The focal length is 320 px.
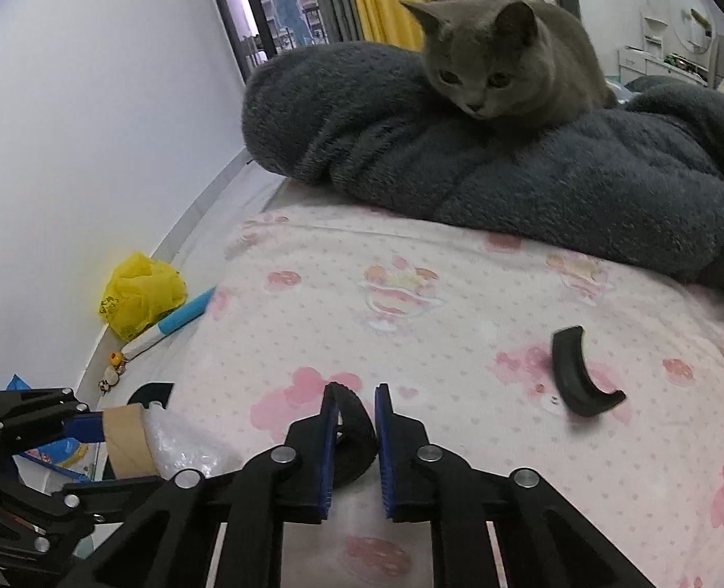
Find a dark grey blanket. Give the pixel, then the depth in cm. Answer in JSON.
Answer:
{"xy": [563, 170], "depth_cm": 18.5}

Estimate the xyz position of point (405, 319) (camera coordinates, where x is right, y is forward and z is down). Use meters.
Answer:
(0.026, 0.188, 0.015)

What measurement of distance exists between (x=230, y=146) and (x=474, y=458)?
2.070 metres

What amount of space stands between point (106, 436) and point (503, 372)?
20.2 centimetres

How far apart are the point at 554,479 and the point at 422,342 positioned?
10.3 centimetres

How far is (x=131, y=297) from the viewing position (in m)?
0.830

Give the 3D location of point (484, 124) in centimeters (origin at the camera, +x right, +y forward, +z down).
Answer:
(10.6, 23.4, -14.8)

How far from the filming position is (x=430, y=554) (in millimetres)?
94

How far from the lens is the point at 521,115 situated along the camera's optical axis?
20.5 cm

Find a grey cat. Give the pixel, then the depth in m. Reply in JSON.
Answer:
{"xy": [491, 62], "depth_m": 0.163}

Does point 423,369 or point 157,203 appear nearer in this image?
point 423,369

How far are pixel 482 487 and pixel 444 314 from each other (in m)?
0.128

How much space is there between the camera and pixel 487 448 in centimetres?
12.5

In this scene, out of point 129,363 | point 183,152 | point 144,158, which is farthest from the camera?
point 183,152

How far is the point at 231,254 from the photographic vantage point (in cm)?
29.8

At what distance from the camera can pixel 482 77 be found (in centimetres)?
17.5

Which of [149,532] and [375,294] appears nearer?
[149,532]

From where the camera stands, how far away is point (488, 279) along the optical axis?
20.1cm

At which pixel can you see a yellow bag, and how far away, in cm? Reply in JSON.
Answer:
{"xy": [143, 301], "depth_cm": 84.4}

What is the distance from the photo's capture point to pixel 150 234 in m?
1.107
